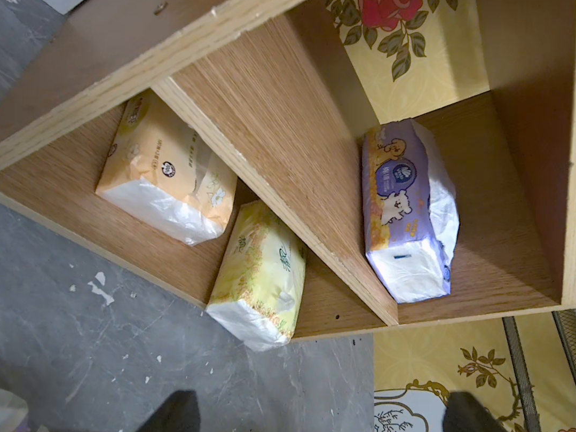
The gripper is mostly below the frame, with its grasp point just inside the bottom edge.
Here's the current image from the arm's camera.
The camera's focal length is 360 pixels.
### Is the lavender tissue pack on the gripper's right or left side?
Right

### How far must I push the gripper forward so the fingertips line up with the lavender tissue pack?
~19.1 centimetres

